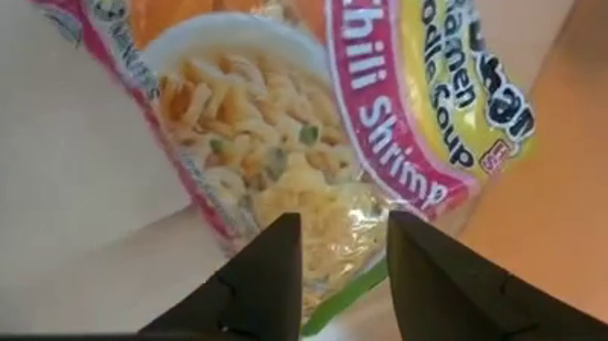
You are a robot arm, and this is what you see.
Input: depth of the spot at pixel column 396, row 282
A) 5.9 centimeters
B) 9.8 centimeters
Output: B
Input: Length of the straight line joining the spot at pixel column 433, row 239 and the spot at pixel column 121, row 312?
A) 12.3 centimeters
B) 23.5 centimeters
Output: A
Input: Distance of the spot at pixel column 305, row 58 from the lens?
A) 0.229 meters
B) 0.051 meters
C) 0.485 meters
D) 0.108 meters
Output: D
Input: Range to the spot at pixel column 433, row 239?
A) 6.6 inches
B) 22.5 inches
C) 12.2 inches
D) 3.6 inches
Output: D
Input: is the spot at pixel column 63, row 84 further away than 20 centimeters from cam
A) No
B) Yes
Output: A
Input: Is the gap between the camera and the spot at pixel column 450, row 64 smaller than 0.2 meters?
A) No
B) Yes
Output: B
